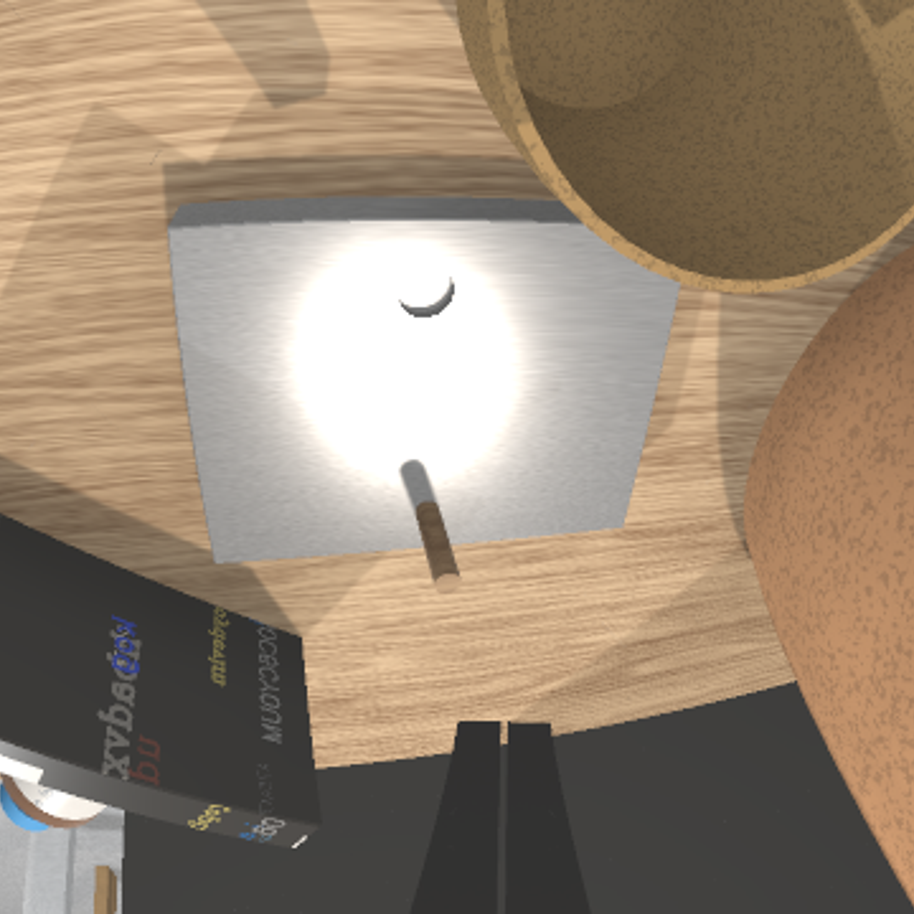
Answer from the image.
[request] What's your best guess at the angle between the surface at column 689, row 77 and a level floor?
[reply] 73 deg
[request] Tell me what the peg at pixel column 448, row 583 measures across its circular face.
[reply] 0.8 cm
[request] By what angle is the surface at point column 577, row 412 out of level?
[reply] 0 deg
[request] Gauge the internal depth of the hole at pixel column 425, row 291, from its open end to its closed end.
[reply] 0.4 cm
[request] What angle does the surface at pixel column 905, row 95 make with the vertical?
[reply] 6 deg
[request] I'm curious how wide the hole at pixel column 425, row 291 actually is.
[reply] 1.5 cm
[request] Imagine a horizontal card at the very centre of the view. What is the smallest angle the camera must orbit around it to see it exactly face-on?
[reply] 37 deg
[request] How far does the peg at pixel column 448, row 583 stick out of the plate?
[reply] 3.2 cm
